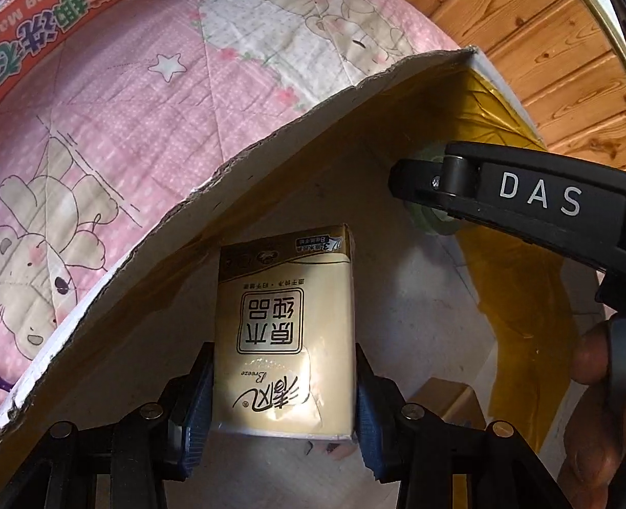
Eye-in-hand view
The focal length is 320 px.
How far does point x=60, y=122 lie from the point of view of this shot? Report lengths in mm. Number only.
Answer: 144
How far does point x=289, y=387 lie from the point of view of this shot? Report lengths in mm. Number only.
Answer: 92
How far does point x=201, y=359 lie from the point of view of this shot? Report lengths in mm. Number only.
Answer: 97
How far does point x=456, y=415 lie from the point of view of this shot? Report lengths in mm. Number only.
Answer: 169
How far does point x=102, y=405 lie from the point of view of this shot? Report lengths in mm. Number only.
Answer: 130
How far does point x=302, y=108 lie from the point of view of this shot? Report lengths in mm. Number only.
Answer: 214
